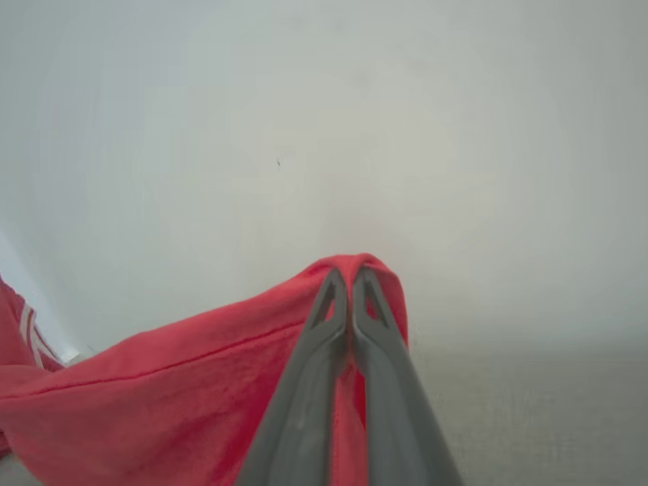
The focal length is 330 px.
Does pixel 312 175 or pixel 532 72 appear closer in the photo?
pixel 532 72

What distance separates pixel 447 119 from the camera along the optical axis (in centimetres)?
37.8

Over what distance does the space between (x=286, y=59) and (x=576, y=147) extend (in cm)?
36.1

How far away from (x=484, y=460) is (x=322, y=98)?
40.9 cm

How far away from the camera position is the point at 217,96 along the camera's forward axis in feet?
1.542

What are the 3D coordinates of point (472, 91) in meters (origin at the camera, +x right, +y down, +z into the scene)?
(0.169, -0.174, 0.360)

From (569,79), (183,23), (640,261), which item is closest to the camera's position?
(569,79)

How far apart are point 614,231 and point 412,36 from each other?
1.101 ft

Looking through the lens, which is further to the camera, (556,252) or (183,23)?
(183,23)

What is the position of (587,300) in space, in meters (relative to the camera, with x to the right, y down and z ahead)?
(0.342, 0.075, 0.393)

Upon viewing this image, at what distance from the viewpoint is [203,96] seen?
0.478 m

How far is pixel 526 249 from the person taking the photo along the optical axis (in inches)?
15.59

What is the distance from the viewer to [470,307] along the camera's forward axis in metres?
0.439

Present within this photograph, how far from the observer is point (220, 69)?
1.487 ft

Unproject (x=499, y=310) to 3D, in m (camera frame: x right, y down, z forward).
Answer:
(0.238, 0.092, 0.426)

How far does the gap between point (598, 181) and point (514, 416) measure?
282mm

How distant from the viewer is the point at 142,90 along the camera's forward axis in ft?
1.670

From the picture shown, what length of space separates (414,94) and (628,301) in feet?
1.256

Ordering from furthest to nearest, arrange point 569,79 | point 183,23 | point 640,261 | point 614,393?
point 183,23, point 640,261, point 569,79, point 614,393

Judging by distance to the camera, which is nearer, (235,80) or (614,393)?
(614,393)

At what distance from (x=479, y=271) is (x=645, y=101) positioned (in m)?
0.260

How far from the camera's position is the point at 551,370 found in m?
0.286

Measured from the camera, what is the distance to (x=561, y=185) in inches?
14.14
